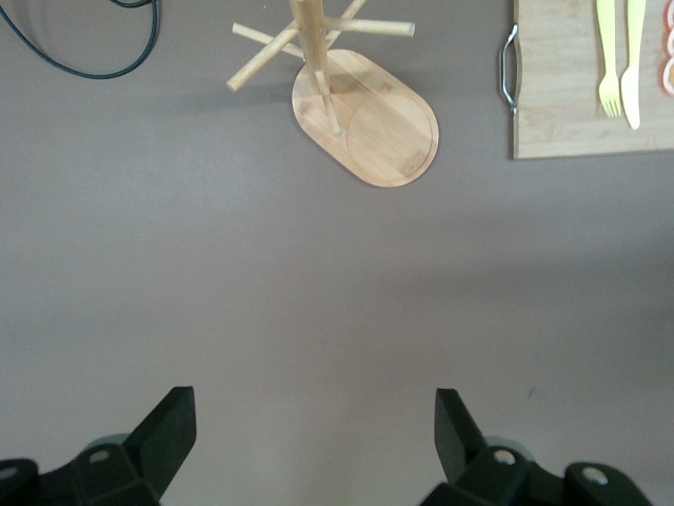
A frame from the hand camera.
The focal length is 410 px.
Prompt: please estimate depth for pixel column 380, row 313
Response: 61.6 centimetres

Prompt: please estimate depth for pixel column 171, row 214
Response: 59.4 centimetres

Prompt: please estimate depth for pixel column 302, row 310
Response: 61.6 centimetres

Prompt: please estimate depth for pixel column 499, row 112
Response: 57.1 centimetres

